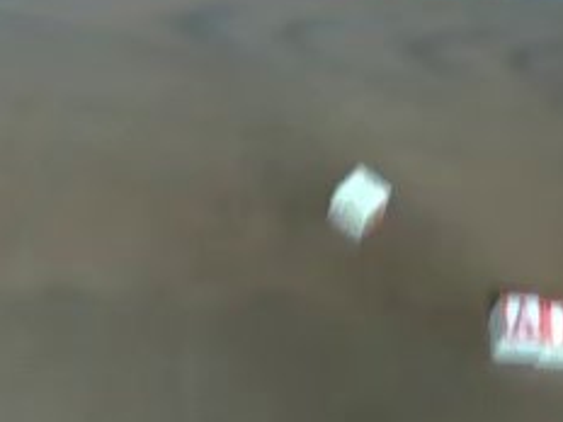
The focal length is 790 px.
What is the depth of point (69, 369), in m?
0.489
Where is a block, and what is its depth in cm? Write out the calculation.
Pixel: (360, 200)
Endpoints: (339, 229), (378, 177)
Size in the image = √((378 - 339)² + (229 - 177)²) = 65 px
True size ≈ 5.0 cm
Distance = focal length × true size / size in the image = 790 × 5.0 / 65 = 60.8 cm
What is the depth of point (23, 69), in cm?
60.4
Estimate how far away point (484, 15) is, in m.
0.735
